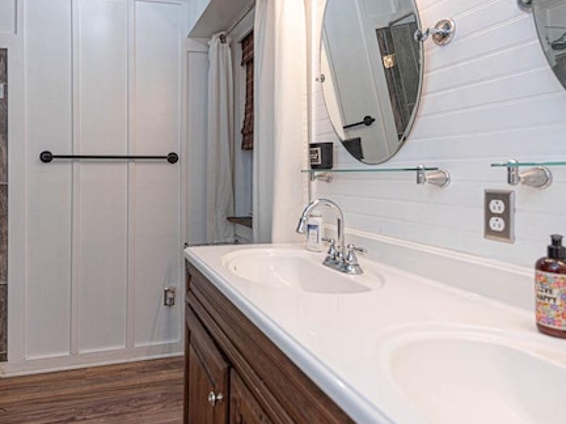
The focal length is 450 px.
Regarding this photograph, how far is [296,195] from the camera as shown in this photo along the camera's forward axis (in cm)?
186

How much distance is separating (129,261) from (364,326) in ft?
7.64

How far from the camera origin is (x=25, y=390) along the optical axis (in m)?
2.46

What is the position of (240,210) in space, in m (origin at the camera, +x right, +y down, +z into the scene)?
(-0.27, -0.02, 2.86)

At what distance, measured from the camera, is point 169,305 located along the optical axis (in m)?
2.94

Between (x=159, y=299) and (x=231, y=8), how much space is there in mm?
1818

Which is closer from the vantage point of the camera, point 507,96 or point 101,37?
point 507,96

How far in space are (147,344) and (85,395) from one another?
1.77 feet

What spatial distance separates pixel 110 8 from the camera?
2.71 meters

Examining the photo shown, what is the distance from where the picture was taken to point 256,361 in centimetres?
95

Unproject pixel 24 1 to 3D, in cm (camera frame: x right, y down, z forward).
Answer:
(-151, -123, 255)

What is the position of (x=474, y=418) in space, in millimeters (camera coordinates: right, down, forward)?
(279, 300, 682)

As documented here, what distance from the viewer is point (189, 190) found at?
294 cm

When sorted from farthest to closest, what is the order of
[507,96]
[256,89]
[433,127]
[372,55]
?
[256,89] > [372,55] > [433,127] > [507,96]

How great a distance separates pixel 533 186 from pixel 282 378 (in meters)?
0.62

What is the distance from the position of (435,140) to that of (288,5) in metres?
0.95

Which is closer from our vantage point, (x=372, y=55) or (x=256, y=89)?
(x=372, y=55)

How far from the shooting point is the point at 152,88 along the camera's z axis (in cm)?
283

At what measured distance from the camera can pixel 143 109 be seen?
282cm

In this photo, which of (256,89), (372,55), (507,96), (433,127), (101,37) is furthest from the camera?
(101,37)

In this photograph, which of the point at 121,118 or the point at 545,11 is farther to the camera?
the point at 121,118

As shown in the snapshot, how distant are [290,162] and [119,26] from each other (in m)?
1.67

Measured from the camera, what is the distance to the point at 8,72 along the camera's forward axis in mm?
2537
